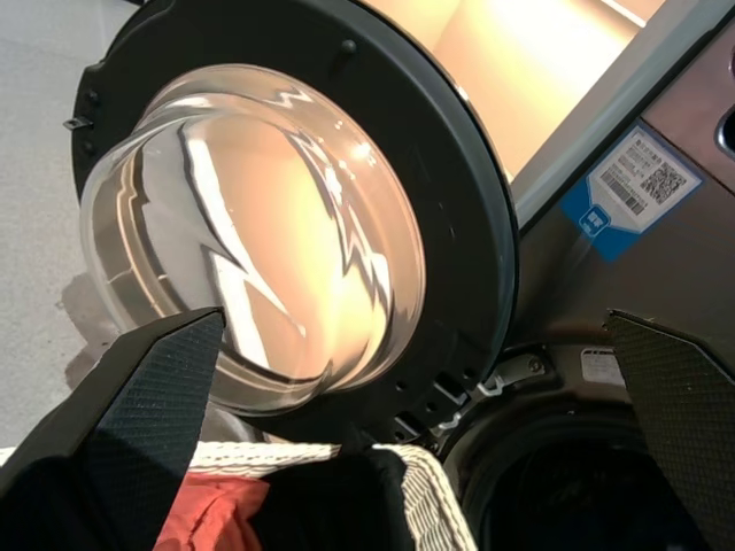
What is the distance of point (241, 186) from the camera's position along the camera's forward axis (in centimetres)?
31.7

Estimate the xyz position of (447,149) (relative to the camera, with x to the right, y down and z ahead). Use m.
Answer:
(0.050, -0.080, 0.273)

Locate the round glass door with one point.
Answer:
(277,230)

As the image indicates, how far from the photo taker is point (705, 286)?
256 mm

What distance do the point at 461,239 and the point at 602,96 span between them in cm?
12.6

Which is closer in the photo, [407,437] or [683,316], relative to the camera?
[683,316]

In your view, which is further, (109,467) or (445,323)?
(445,323)

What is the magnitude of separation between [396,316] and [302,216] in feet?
0.337

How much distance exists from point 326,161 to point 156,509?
0.238m

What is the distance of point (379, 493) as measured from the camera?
0.348m

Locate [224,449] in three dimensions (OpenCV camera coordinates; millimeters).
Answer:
(-97, 118, 309)

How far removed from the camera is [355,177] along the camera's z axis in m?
0.289

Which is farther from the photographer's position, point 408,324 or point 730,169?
point 408,324

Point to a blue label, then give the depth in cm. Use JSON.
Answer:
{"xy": [632, 189], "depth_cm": 28.4}

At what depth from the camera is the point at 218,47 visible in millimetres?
296

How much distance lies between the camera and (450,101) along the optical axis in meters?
0.269

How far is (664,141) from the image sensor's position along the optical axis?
269 mm

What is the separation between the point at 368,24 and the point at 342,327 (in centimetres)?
20.9

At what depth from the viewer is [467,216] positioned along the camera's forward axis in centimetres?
28.7
